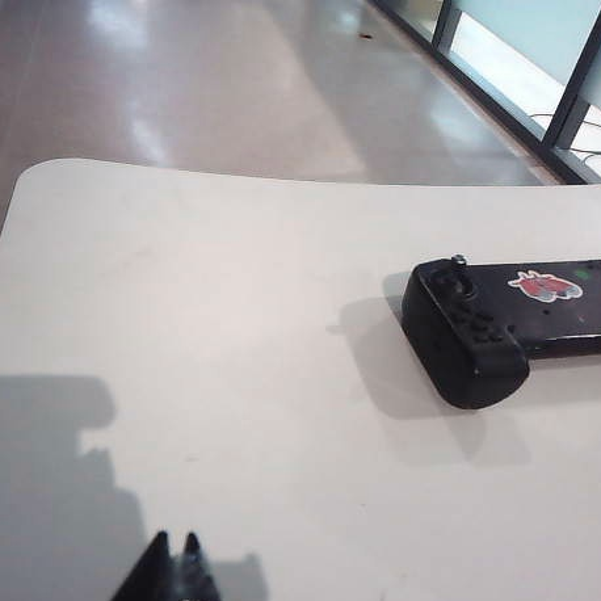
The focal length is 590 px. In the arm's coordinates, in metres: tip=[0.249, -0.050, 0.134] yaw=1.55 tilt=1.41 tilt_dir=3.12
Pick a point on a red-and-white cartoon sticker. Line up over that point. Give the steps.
Red-and-white cartoon sticker: pixel (545, 288)
Going straight down, the gripper lands: below the picture
Offset right in the picture ≈ 0.233 m
Offset up in the picture ≈ 0.296 m
Picture right, in the arm's axes = (cos(yaw), sin(yaw)) = (cos(1.55), sin(1.55)) = (0.021, 1.000)
Picture up, in the arm's axes = (-sin(yaw), cos(yaw)) = (-1.000, 0.021)
Move = offset right × picture right + offset up × picture up = 0.233 × (0.021, 1.000) + 0.296 × (-1.000, 0.021) = (-0.291, 0.239) m
New position = tip + move = (0.249, -0.050) + (-0.291, 0.239) = (-0.042, 0.189) m
Distance to move = √((-0.291)² + 0.239²) = 0.377 m
Already lined up (within 0.02 m)? 0.377 ≥ 0.02, so no
